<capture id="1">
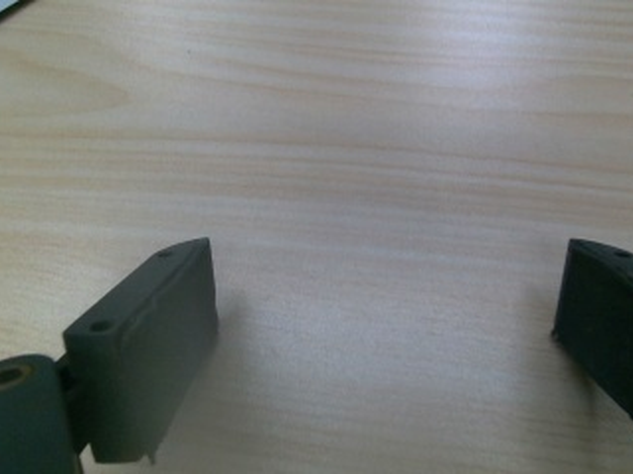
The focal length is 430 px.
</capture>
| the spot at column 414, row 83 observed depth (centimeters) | 14 |
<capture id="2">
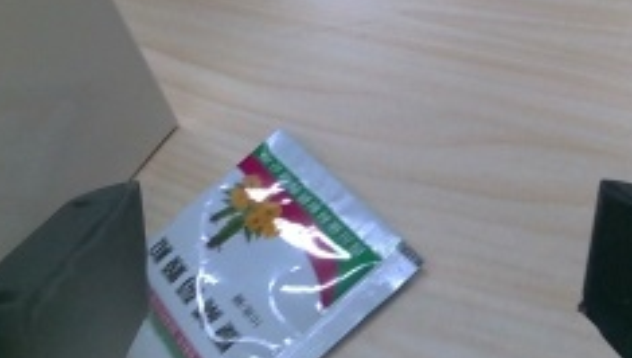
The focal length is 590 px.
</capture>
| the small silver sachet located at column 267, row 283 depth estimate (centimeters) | 17 |
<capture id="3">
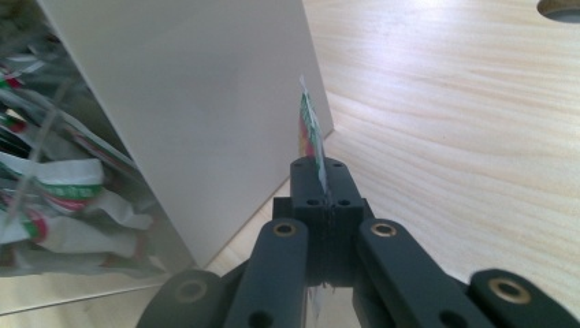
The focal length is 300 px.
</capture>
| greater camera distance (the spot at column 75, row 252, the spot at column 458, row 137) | spot at column 458, row 137 |
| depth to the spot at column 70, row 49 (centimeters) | 9 |
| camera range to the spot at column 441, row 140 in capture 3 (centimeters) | 18 |
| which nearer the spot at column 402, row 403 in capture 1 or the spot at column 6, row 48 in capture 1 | spot at column 402, row 403 in capture 1 |
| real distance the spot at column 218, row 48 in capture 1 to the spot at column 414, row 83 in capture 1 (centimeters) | 7 |
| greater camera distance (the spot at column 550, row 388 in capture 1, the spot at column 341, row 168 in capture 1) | spot at column 341, row 168 in capture 1 |
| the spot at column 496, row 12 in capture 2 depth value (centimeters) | 23 |
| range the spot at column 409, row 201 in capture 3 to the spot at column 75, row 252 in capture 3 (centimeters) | 16 |
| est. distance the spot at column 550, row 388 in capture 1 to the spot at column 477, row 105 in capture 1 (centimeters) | 9 |
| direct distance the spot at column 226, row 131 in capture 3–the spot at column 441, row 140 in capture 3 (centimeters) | 13 |
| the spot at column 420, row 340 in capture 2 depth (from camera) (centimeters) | 16 |
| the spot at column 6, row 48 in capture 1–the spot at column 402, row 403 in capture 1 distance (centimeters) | 18 |
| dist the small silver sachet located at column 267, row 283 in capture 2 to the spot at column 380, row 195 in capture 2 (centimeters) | 5 |
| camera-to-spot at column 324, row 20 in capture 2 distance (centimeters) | 25 |
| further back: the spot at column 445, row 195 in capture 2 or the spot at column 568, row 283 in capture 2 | spot at column 445, row 195 in capture 2 |
